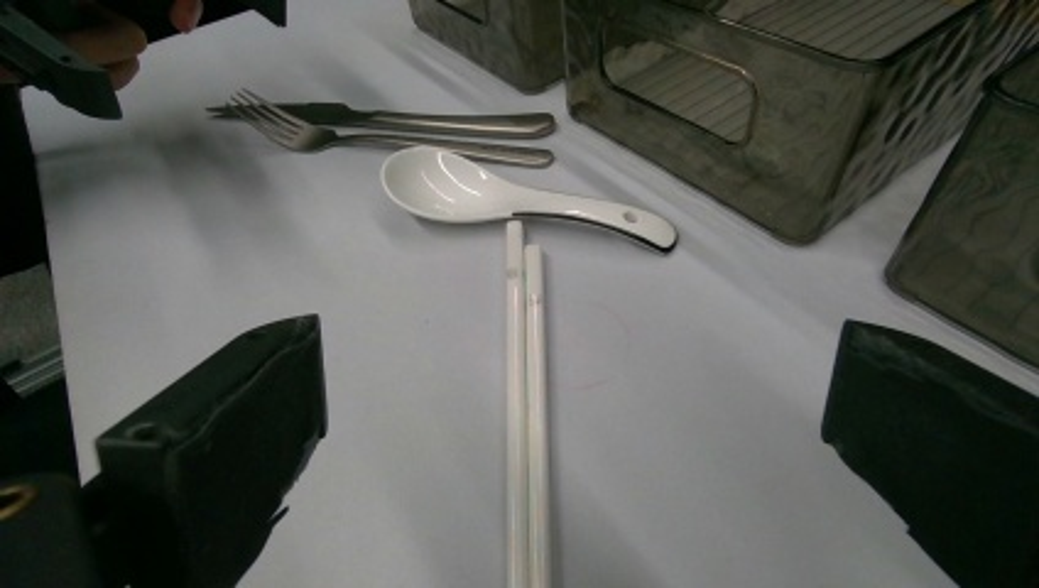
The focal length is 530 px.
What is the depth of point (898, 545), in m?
0.140
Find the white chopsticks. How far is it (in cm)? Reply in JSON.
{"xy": [528, 417], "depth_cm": 18.0}
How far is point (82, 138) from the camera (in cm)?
35.6
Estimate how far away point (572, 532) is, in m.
0.154
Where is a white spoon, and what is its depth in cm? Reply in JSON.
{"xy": [491, 197], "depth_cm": 24.8}
